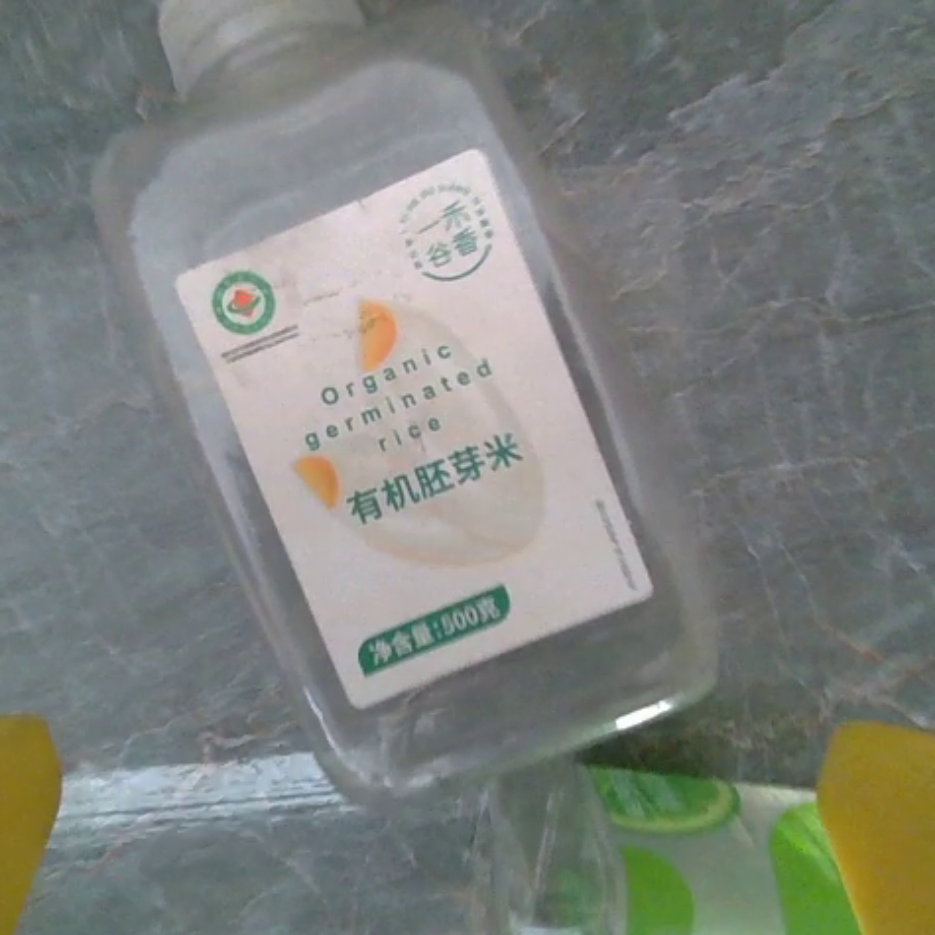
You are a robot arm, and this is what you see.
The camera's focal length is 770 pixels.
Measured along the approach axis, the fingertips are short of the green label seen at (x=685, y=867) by 3.3 cm.
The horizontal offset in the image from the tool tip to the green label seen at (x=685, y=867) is 4.9 cm right.
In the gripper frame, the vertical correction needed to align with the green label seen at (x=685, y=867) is 6.6 cm down.
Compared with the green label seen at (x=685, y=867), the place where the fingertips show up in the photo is higher.
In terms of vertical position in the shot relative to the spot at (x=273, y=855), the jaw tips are further up.
